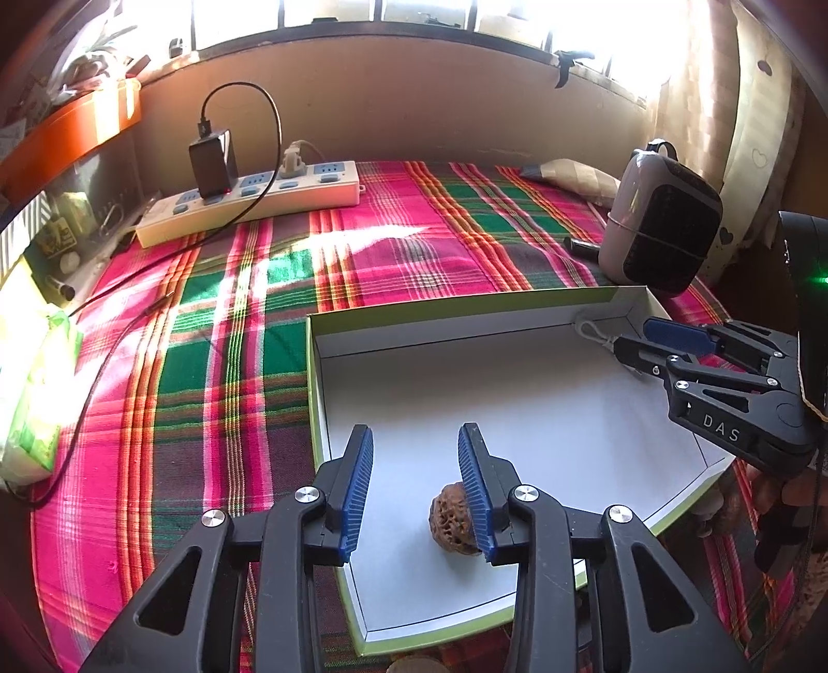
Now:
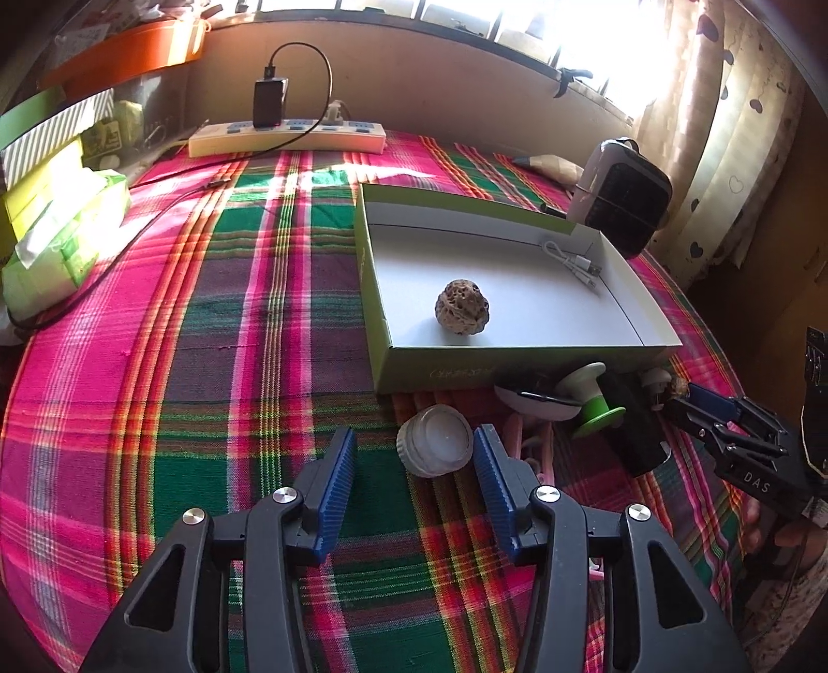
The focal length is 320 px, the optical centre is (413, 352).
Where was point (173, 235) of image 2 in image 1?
[120, 397]
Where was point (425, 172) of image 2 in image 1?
[414, 224]
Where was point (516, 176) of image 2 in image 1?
[528, 196]
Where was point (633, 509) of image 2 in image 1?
on the gripper
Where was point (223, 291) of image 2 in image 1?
[180, 494]
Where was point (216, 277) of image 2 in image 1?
[169, 471]
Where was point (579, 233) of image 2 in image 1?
[621, 297]
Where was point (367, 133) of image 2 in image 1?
[334, 181]
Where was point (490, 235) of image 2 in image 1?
[505, 330]
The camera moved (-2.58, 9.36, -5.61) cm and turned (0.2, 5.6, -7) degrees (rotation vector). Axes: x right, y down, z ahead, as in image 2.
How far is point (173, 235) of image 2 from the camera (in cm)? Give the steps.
Same point in image 1: (120, 397)
Lens distortion: too large to triangulate
Depth by eye ≈ 17.9 cm
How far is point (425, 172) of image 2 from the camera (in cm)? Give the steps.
Same point in image 1: (414, 224)
Lens distortion: too large to triangulate
Depth by eye ≈ 33.4 cm
